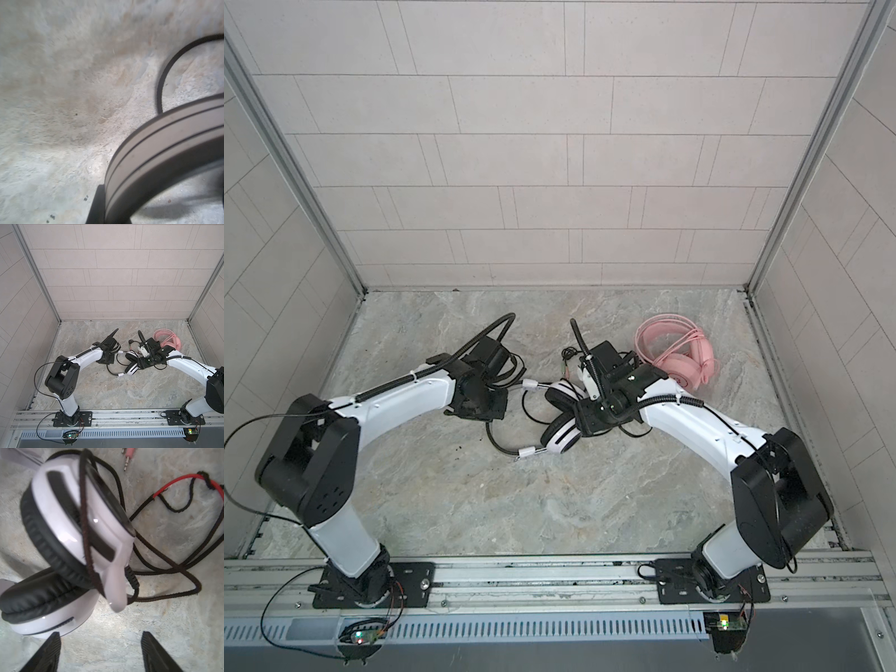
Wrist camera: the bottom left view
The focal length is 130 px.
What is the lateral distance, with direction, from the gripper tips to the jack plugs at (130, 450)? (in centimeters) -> 3.9 cm right.
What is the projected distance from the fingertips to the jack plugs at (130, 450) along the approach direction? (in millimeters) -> 137 mm.
